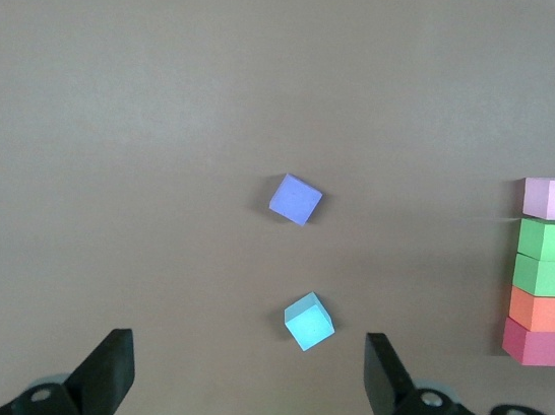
sky-blue block in frame:
Yes.
purple block position in the image:
(294,201)
lens-to-point at (57,221) distance:
67.8 cm.
lens-to-point at (477,406) distance:
73.4 cm.
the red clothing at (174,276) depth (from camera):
No red clothing visible.
